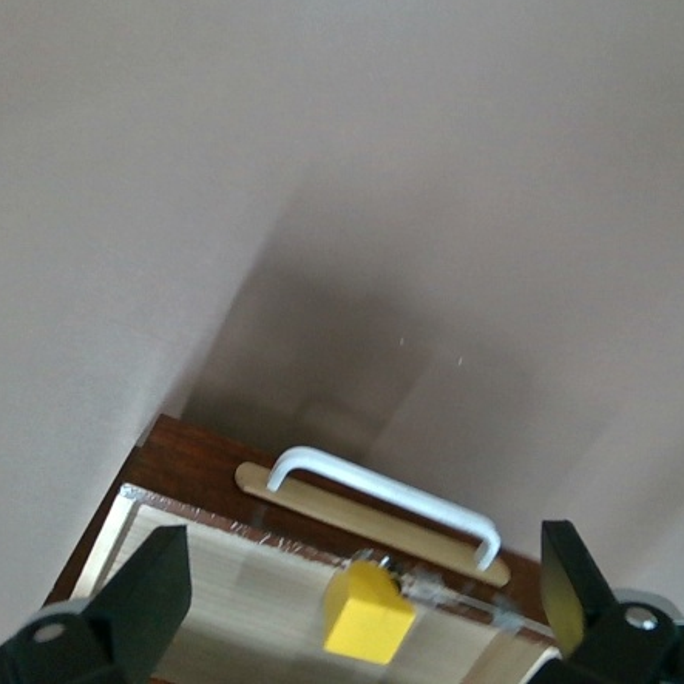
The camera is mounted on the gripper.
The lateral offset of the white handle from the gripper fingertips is 2 inches to the left.
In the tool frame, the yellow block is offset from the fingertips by 1 inch to the left, 6 inches down and 8 inches forward.
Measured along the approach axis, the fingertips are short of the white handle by 8 inches.
